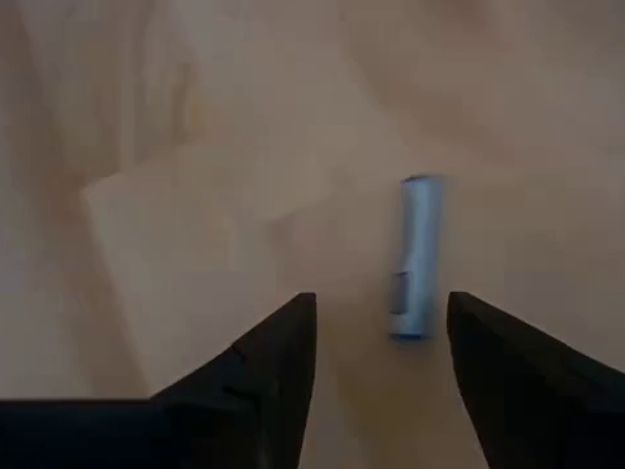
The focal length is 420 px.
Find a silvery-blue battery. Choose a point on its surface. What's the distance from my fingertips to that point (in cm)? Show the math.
Where the fingertips would meet: at (379, 312), depth ~ 11.0 cm
Silvery-blue battery: at (413, 305), depth ~ 11.3 cm
Ahead = object depth - fingertip depth = 11.3 - 11.0 = 0.3 cm
Right of the fingertips ~ 0.9 cm
Down from the fingertips ~ -0.1 cm
Total distance = sqrt(ahead**2 + right**2 + down**2) = sqrt(0.3**2 + 0.9**2 + (-0.1)**2) = 1.0 cm
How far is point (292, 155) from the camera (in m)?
0.124
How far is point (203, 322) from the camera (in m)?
0.114
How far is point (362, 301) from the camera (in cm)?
11.4
